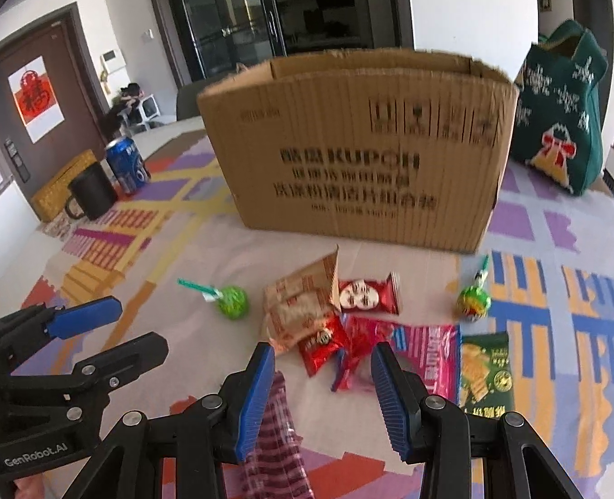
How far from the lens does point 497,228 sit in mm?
227

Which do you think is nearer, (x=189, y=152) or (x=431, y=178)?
(x=431, y=178)

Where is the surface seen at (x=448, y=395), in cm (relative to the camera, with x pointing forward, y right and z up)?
(13.0, 8.1, -8.3)

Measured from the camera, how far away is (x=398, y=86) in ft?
0.45

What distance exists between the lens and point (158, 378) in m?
0.18

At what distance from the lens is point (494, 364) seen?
0.14 m

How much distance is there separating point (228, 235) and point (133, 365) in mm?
198

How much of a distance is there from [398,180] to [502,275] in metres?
0.12

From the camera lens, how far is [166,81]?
61.52 inches

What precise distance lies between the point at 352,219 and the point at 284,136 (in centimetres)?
8.8

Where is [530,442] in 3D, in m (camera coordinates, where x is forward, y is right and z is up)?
(0.040, 0.056, -0.047)

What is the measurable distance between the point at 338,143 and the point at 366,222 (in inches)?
2.90

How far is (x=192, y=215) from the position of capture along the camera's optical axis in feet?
1.10

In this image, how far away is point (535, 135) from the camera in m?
0.24

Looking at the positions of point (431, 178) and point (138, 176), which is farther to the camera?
point (138, 176)

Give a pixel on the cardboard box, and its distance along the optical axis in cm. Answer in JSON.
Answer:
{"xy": [364, 152], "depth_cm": 17.8}

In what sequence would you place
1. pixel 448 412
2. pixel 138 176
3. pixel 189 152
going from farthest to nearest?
pixel 189 152 > pixel 138 176 > pixel 448 412

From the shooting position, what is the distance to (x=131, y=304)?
0.25m
